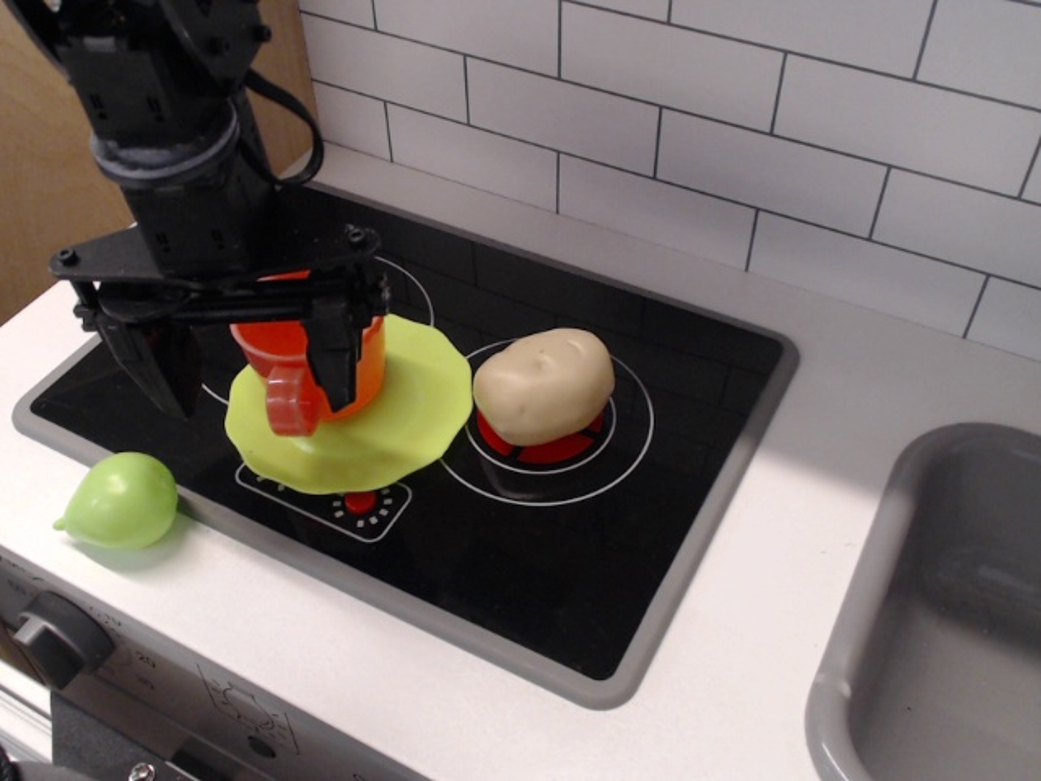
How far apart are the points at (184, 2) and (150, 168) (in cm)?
4.6
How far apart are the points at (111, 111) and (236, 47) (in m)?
0.036
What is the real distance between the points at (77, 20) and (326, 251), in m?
0.091
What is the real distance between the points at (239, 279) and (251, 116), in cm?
5.1
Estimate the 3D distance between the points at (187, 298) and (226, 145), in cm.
7.0
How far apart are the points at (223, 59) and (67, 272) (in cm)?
9.3
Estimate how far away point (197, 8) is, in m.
0.239
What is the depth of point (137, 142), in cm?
26.1
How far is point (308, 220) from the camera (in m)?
0.312
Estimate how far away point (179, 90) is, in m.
0.250
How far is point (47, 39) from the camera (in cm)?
24.9
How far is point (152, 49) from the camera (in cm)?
23.7
